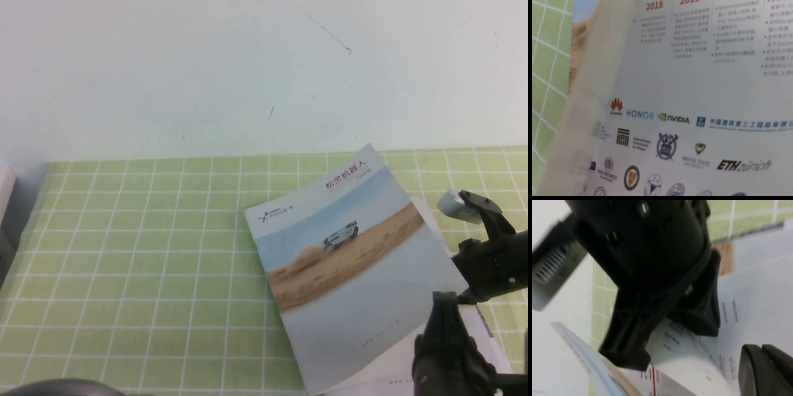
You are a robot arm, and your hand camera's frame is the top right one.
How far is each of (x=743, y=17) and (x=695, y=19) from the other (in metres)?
0.031

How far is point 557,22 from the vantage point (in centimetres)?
27.0

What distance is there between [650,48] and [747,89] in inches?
3.24

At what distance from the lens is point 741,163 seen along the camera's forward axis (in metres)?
0.128

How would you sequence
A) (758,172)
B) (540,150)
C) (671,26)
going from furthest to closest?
(540,150) > (671,26) > (758,172)

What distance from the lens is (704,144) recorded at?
14.1cm

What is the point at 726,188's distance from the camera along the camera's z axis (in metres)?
0.136

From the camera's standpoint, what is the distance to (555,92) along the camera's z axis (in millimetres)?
262

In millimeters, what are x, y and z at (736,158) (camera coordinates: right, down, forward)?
(39, 29, 130)

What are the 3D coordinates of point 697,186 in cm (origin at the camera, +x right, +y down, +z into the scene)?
(2.1, 4.8, 14.6)

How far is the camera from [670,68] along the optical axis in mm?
170

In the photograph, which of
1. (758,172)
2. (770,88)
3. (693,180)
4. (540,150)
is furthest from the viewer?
(540,150)

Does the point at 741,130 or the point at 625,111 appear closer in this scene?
the point at 741,130

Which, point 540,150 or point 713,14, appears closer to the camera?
point 713,14

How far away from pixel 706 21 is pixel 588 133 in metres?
0.136

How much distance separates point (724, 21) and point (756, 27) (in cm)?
2.0

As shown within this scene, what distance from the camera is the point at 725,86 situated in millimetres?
136

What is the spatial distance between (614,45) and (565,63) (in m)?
0.081

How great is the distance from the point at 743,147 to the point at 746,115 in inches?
0.64

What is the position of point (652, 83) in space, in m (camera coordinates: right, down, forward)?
(-0.007, -0.014, 0.177)

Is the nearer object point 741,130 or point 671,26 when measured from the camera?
point 741,130

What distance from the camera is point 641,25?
7.40 inches

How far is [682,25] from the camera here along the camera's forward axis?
6.54 inches
